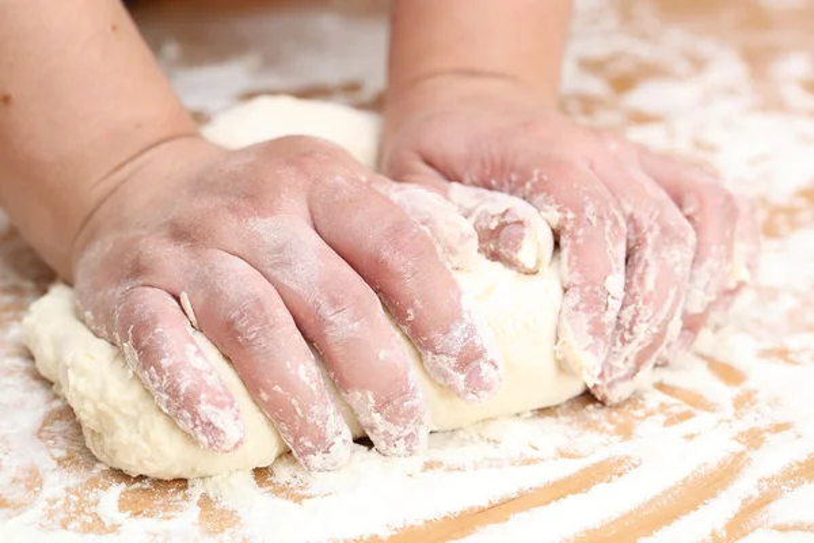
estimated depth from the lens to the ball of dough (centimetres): 53.4
